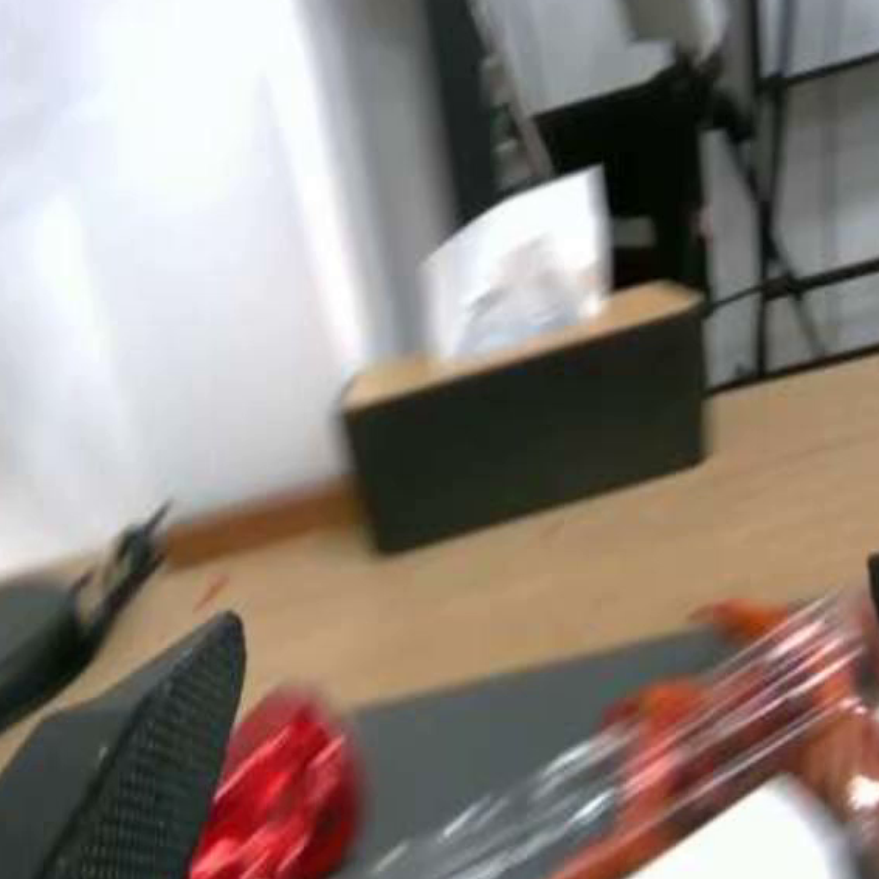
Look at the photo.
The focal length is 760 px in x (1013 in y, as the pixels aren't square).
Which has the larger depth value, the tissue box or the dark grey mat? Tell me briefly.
The tissue box, it's more distant.
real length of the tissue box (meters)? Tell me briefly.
Estimated 0.239 m.
